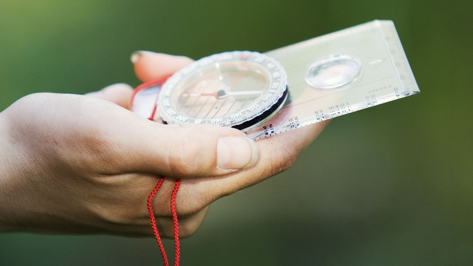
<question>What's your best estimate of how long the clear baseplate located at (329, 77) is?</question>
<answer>10.1cm</answer>
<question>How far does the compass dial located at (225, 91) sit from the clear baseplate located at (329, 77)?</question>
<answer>4.0cm</answer>
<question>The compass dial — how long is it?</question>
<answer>5.0cm</answer>
